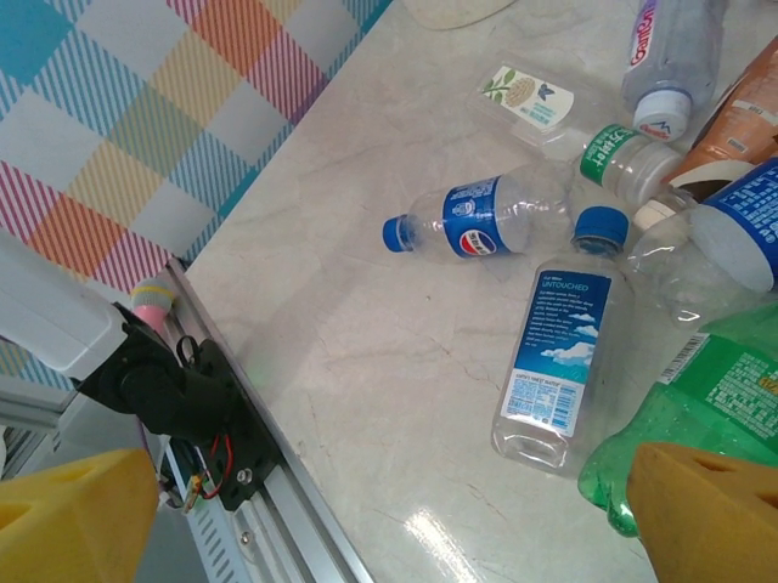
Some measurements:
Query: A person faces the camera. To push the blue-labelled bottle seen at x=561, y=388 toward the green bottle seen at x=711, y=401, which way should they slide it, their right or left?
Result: Left
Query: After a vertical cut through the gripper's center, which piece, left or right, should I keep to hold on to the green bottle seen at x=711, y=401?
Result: Right
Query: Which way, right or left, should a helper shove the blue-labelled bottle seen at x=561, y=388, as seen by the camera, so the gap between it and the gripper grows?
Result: Right
